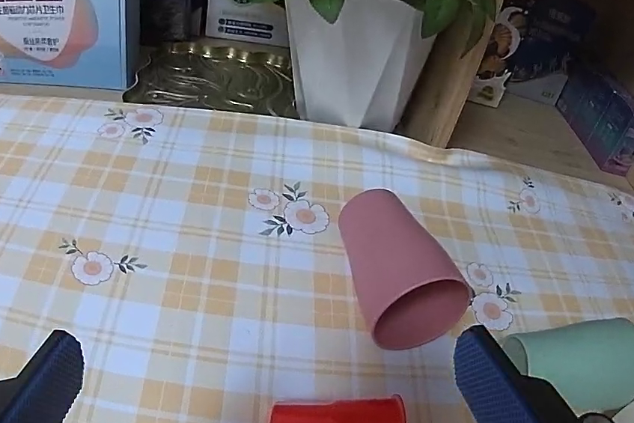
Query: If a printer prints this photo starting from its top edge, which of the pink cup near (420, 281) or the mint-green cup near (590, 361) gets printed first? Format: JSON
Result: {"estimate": "the pink cup"}
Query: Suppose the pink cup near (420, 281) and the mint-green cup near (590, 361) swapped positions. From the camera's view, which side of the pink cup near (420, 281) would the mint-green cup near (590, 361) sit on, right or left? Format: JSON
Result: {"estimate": "left"}
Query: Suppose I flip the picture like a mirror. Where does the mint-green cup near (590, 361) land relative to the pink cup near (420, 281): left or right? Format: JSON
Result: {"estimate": "left"}
